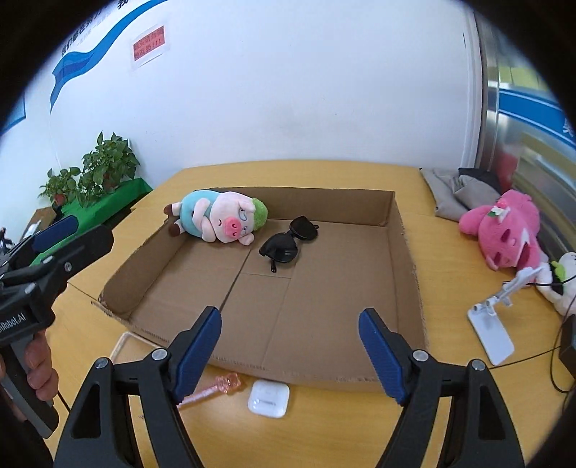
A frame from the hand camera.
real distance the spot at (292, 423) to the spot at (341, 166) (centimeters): 79.5
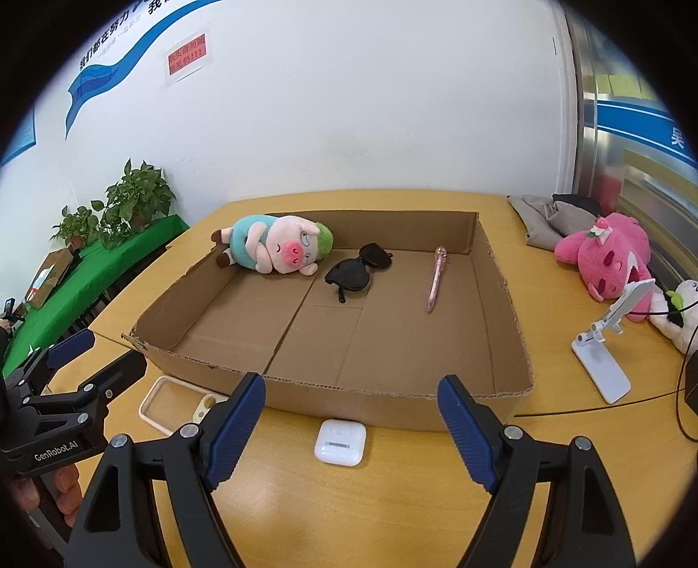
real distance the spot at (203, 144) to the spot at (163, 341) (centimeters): 96.8
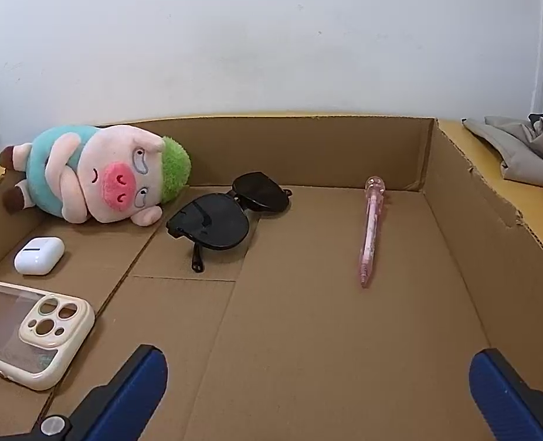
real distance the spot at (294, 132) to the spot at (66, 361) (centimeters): 29.7
